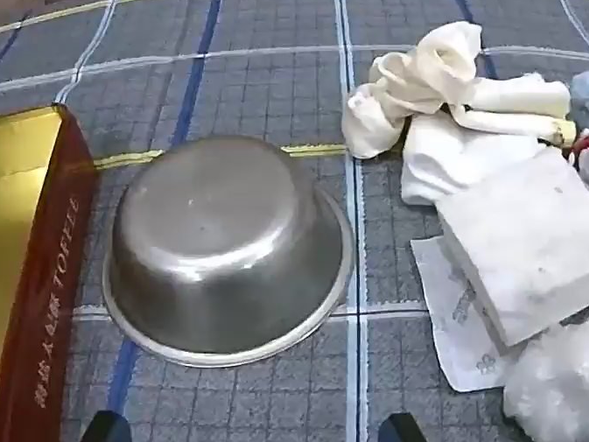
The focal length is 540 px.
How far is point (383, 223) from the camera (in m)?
0.266
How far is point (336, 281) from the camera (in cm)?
25.0
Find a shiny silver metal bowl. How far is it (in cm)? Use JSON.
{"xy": [227, 256], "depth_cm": 21.9}
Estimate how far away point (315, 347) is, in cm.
23.3
